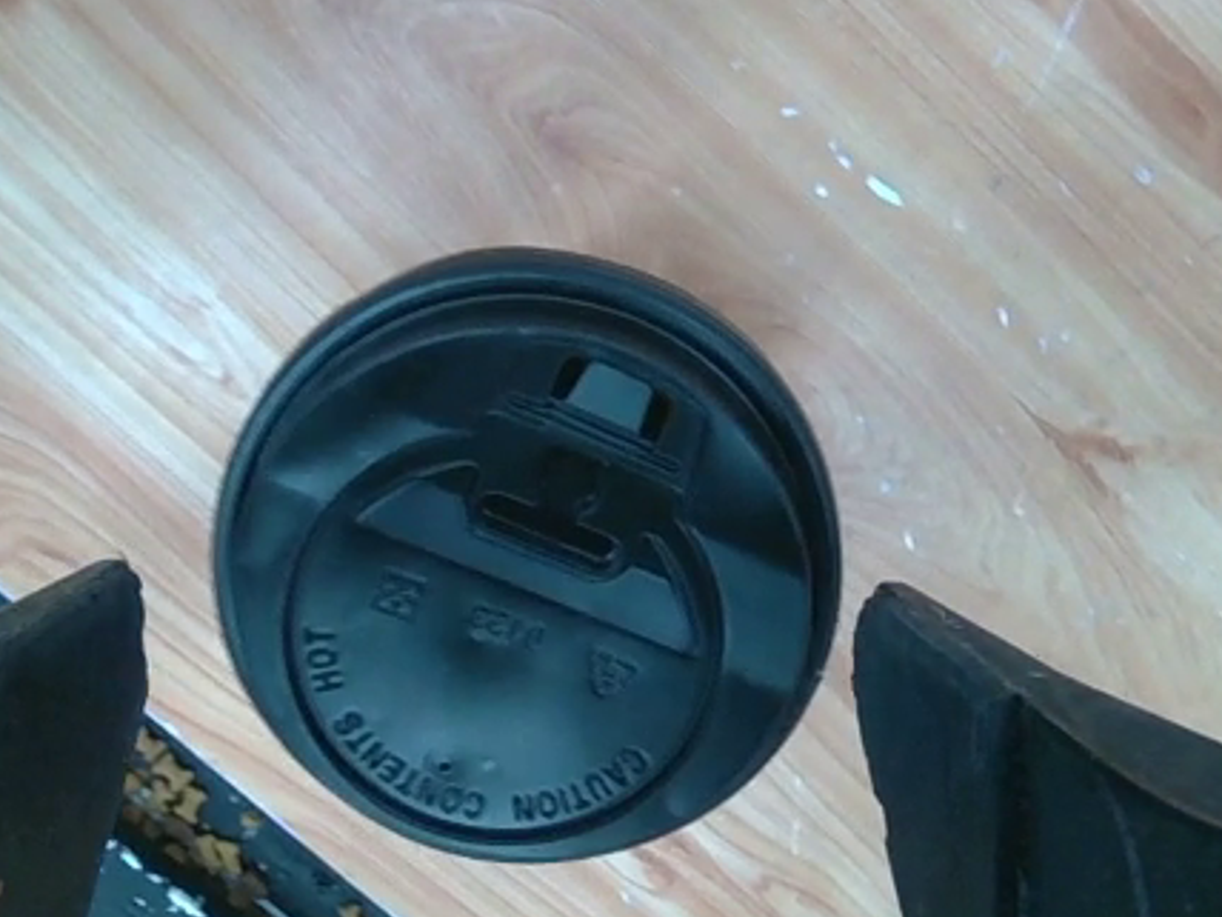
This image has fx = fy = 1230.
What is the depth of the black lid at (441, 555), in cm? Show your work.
Actual size ~ 8.4 cm
Endpoints: (215, 555), (837, 555)
Size in the image = 837 - 215 = 622 px
Distance from the camera = focal length * actual size / size in the image = 1230 * 8.4 / 622 = 16.6 cm
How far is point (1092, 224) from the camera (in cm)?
26.1
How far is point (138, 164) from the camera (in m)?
0.272
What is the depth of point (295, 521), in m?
0.161
